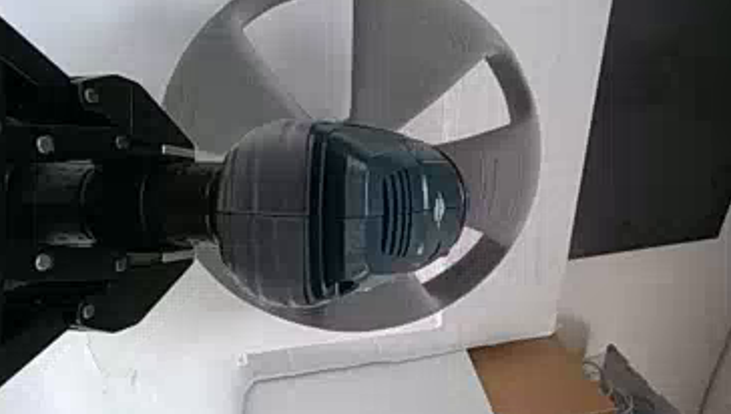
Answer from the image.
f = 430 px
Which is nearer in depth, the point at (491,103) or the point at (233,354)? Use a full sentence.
Out of the point at (491,103) and the point at (233,354), closest to the camera is the point at (233,354).
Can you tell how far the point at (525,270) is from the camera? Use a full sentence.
The camera sees the point at (525,270) at a depth of 1.26 metres.
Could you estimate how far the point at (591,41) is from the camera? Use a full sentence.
The point at (591,41) appears at a camera distance of 1.02 metres.
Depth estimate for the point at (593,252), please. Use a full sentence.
From the viewpoint of this photo, the point at (593,252) is 1.35 metres away.
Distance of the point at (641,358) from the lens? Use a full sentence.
The point at (641,358) is at a depth of 1.65 metres.
